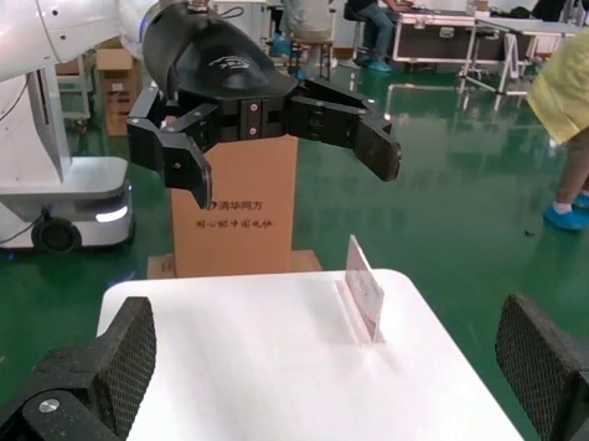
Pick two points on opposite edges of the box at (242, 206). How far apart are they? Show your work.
Real span ~ 34.1 cm
Opposite edges: (172, 210), (293, 204)
Apparent span = sqrt((293 - 172)**2 + (210 - 204)**2) = 121 px
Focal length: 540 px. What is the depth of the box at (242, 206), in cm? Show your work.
Distance = focal length * real span / apparent span = 540 * 34.1 / 121 = 152.2 cm
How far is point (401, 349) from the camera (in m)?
0.850
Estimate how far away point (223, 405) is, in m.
0.759
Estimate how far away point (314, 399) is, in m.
0.766
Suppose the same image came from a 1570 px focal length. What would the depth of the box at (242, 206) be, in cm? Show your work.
Distance = focal length * real span / apparent span = 1570 * 34.1 / 121 = 442.5 cm
